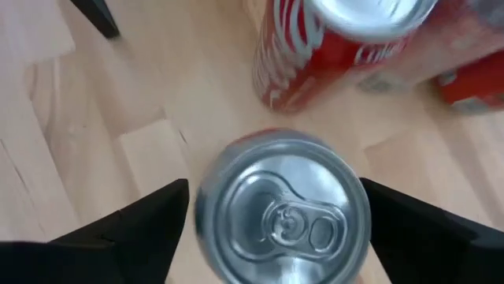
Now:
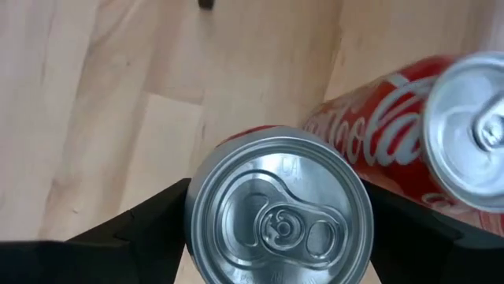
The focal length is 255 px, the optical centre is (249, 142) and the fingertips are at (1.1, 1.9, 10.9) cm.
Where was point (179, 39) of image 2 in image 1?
[110, 77]
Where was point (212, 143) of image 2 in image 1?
[199, 145]
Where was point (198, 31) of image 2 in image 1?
[120, 60]
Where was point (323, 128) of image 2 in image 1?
[261, 67]
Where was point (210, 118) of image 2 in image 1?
[181, 123]
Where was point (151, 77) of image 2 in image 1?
[110, 123]
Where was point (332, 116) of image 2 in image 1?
[260, 52]
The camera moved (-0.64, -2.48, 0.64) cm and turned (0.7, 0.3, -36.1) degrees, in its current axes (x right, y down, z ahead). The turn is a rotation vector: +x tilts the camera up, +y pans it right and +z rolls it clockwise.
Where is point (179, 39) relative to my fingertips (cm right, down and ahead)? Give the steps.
Same point in image 1: (110, 77)
Lens distortion: small
Without the rotation = (110, 77) rotated by (-0.7, -0.3, 36.1) degrees = (173, 10)
Disparity in y = 10 - 39 = -29 px
Pixels from centre = 10 - 142 = -132 px
Depth = (focal length × move down - pixels from centre × move ahead) / disparity = (255 × (-2.48) - (-132) × 0.64) / (-29) = (-632.4 - (-84.48)) / (-29) = -547.92 / (-29) = 18.9 cm
Right of the camera = (x - centre x) × depth / focal length = (179 - 249) × 18.9 / 255 = -5.2 cm
Down from the camera = (y - centre y) × depth / focal length = (39 - 142) × 18.9 / 255 = -7.6 cm
From the fingertips = (right, down, depth) - fingertips = (-5.2, -7.6, 18.9) - (1.1, 1.9, 10.9) = (-6.3, -9.5, 8.0) cm
Is that point where the fingertips would close? no
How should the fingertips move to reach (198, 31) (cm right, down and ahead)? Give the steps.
Same point in image 1: (120, 60)
Lens distortion: small
Without the rotation = (120, 60) rotated by (-0.7, -0.3, 36.1) degrees = (191, 3)
Disparity in y = 3 - 31 = -28 px
Pixels from centre = 3 - 142 = -139 px
Depth = (focal length × move down - pixels from centre × move ahead) / disparity = (255 × (-2.48) - (-139) × 0.64) / (-28) = (-632.4 - (-88.96)) / (-28) = -543.44 / (-28) = 19.4 cm
Right of the camera = (x - centre x) × depth / focal length = (198 - 249) × 19.4 / 255 = -3.9 cm
Down from the camera = (y - centre y) × depth / focal length = (31 - 142) × 19.4 / 255 = -8.4 cm
From the fingertips = (right, down, depth) - fingertips = (-3.9, -8.4, 19.4) - (1.1, 1.9, 10.9) = (-5.0, -10.3, 8.5) cm
Is that point where the fingertips would close? no
